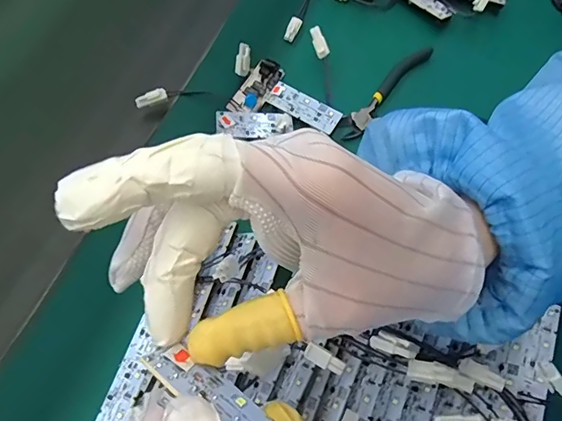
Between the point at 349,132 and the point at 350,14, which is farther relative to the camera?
the point at 350,14

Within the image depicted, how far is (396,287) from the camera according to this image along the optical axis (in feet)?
0.525

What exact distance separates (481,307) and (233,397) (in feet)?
0.404

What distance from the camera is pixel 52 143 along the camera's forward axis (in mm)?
738

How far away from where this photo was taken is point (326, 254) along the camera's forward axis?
15.1cm

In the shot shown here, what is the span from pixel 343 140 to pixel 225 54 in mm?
144

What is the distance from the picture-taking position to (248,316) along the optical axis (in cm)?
15.9

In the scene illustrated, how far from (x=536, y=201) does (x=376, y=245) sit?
0.073m

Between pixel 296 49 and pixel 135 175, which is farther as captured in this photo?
pixel 296 49

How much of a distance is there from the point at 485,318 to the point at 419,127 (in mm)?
92

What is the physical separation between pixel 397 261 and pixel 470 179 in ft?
0.190

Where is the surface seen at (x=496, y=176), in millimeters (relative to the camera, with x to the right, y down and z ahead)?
(84, -14, 182)

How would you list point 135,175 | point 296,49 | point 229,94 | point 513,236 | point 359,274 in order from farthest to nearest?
point 296,49, point 229,94, point 513,236, point 359,274, point 135,175

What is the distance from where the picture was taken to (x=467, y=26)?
17.40 inches

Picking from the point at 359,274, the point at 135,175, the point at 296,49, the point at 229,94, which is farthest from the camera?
the point at 296,49

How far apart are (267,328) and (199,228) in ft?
0.134

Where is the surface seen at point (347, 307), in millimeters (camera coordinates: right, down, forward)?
(22, 33, 157)

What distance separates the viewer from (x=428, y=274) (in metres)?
0.164

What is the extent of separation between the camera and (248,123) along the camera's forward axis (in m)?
0.389

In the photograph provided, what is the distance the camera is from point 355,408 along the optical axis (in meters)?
0.296

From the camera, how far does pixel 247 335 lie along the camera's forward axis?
0.158m

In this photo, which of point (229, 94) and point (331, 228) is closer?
point (331, 228)

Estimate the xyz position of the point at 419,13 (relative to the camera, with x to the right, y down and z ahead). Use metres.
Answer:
(0.134, -0.190, 0.450)
